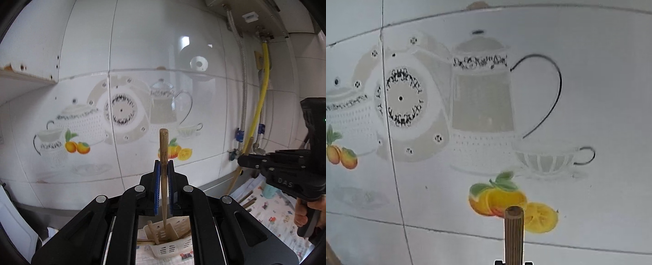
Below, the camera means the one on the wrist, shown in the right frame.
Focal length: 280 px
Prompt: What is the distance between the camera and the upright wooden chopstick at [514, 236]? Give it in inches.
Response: About 4 inches

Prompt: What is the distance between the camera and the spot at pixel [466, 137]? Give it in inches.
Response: About 12 inches

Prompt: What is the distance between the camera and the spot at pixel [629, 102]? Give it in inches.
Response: About 9 inches

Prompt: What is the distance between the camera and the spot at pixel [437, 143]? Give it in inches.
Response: About 12 inches

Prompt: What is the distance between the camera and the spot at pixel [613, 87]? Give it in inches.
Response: About 9 inches

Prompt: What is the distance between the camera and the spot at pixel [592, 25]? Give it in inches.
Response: About 9 inches

